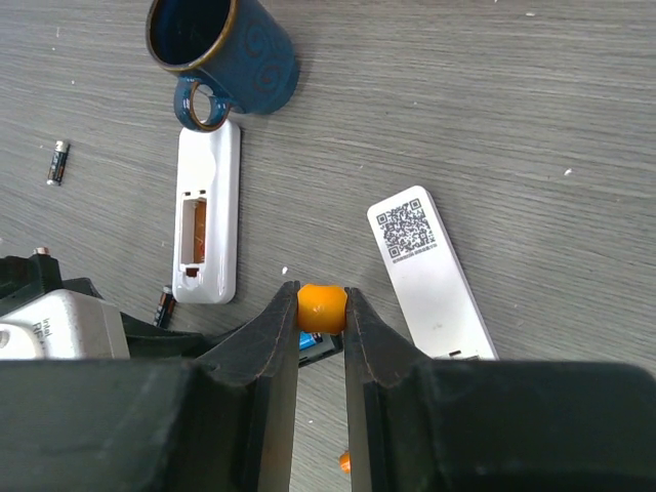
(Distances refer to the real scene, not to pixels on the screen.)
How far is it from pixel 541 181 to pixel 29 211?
0.454m

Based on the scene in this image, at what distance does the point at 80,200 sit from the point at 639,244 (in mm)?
417

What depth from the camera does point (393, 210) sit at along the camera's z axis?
21.8cm

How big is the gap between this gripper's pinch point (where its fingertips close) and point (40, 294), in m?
0.092

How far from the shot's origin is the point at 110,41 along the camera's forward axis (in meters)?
0.368

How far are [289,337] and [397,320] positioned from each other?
147 millimetres

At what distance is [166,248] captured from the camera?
1.032ft

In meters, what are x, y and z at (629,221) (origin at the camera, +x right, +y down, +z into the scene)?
(0.144, -0.011, 0.190)

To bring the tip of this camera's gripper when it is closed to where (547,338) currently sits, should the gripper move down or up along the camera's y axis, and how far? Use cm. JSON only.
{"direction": "down", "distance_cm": 2.9}

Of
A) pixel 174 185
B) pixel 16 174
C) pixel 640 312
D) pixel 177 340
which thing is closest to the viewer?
pixel 640 312

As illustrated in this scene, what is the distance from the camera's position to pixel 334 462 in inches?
9.48

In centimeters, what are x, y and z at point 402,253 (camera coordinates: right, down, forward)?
(3.9, 0.4, 21.4)

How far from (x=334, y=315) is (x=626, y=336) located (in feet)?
0.500

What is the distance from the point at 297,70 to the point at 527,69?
0.142 metres

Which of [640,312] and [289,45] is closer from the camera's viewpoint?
[640,312]

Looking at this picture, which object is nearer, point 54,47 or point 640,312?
point 640,312

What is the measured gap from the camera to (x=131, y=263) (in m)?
0.330

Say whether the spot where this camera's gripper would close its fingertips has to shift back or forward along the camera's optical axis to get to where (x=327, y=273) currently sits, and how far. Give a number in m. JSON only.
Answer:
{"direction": "forward", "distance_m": 0.105}

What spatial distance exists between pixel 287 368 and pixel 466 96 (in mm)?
204

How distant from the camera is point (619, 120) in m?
0.195

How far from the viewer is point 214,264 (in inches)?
10.58

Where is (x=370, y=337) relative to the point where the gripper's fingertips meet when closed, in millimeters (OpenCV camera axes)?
(12, 3, -56)

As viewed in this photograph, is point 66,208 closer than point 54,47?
Yes

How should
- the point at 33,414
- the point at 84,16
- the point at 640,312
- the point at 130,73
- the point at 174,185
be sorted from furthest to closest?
the point at 84,16, the point at 130,73, the point at 174,185, the point at 640,312, the point at 33,414

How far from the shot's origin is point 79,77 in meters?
0.383

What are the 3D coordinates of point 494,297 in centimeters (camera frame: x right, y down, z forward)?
(8.8, 2.8, 21.2)

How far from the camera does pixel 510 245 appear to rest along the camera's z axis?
21.1 centimetres
